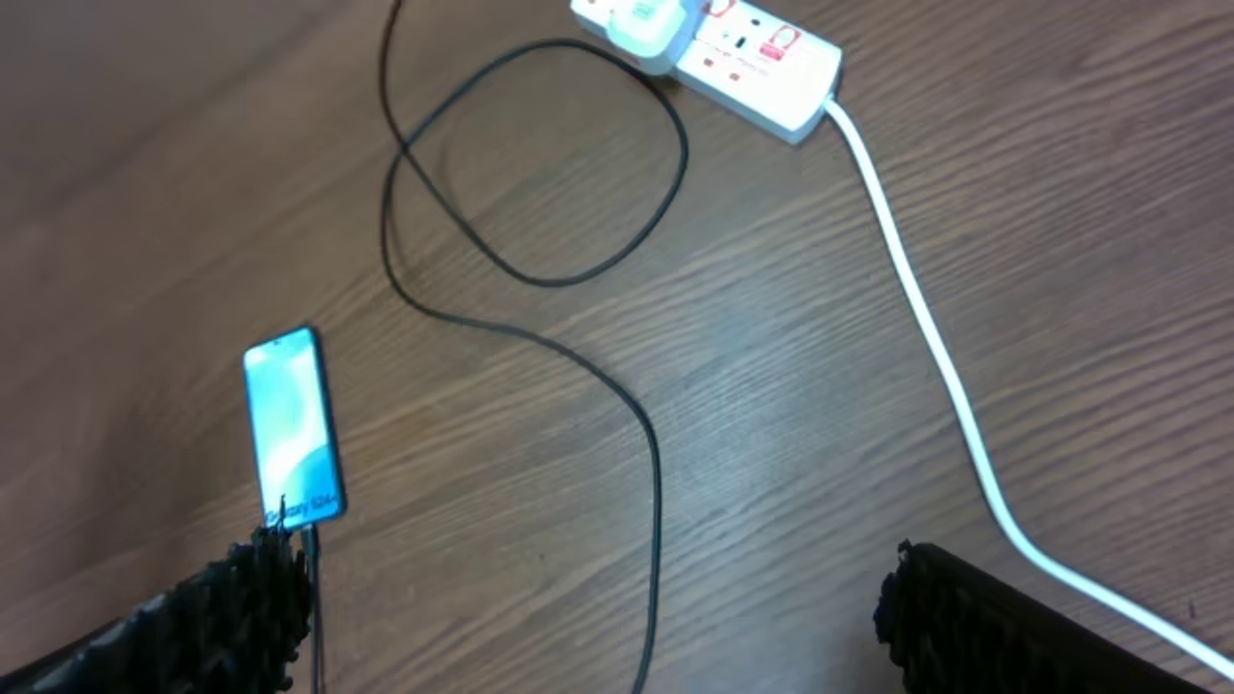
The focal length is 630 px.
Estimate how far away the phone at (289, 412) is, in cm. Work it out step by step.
Real size ~ 15.5 cm
Opposite edges: (278, 338), (306, 523)
Size in the image = sqrt((306 - 278)**2 + (523 - 338)**2) = 187 px
Depth = focal length * real size / size in the image = 630 * 15.5 / 187 = 52.2 cm
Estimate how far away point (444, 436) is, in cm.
47.5
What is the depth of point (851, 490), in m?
0.39
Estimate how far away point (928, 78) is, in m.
0.41
